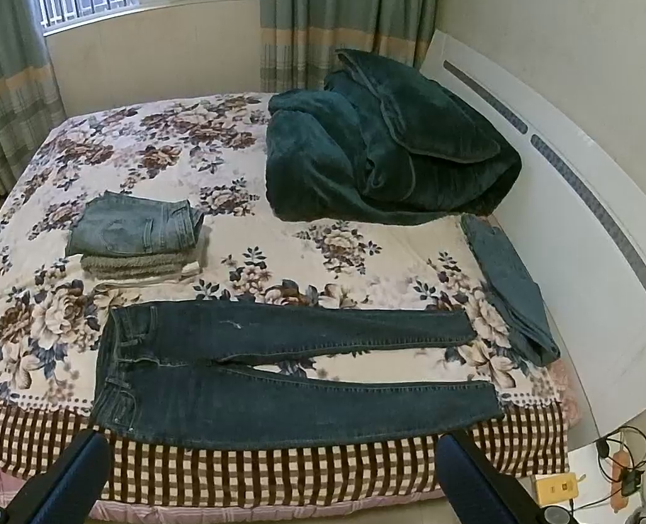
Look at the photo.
The actual distance between the point at (165, 470) and the point at (398, 16) is close to 2.07 m.
The direct distance between the point at (522, 124) and the point at (502, 234) works out to 0.42 m.
The point at (165, 470) sits 0.61 m from the camera.
Measured from the camera, the point at (502, 234) is 1.25 m away.
In this image, the depth of the point at (398, 16) is roughly 1.67 m.
In the real scene, the point at (316, 67) and the point at (105, 270) are separated by 1.50 m, point to point.
Of the point at (316, 67) and the point at (105, 270), the one farther from the camera is the point at (316, 67).
